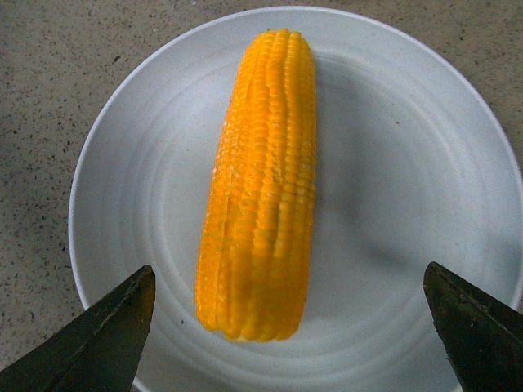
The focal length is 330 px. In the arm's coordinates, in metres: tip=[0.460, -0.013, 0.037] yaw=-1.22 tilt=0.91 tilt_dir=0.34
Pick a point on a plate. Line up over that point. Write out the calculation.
Plate: at (418, 184)
Going straight down, the gripper lands at: (278, 286)
Offset right in the picture ~ 0.081 m
Offset up in the picture ~ 0.061 m
Picture right, in the arm's axes = (cos(yaw), sin(yaw)) = (cos(-1.22), sin(-1.22)) = (0.344, -0.939)
Picture up, in the arm's axes = (-sin(yaw), cos(yaw)) = (0.939, 0.344)
Move = offset right * picture right + offset up * picture up = 0.081 * (0.344, -0.939) + 0.061 * (0.939, 0.344) = (0.085, -0.055) m
Target = tip + move = (0.460, -0.013) + (0.085, -0.055) = (0.545, -0.068) m
Length of the move = sqrt(0.085**2 + (-0.055)**2) = 0.101 m
Already lined up (within 0.02 m)? 0.101 >= 0.02, so no
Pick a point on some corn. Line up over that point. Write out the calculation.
Corn: at (255, 245)
Going straight down, the gripper lands at: (278, 286)
Offset right in the picture ~ -0.010 m
Offset up in the picture ~ 0.015 m
Picture right, in the arm's axes = (cos(yaw), sin(yaw)) = (cos(-1.22), sin(-1.22)) = (0.344, -0.939)
Picture up, in the arm's axes = (-sin(yaw), cos(yaw)) = (0.939, 0.344)
Move = offset right * picture right + offset up * picture up = -0.010 * (0.344, -0.939) + 0.015 * (0.939, 0.344) = (0.011, 0.015) m
Target = tip + move = (0.460, -0.013) + (0.011, 0.015) = (0.471, 0.002) m
Length of the move = sqrt(0.011**2 + 0.015**2) = 0.019 m
Already lined up (within 0.02 m)? 0.019 < 0.02, so yes
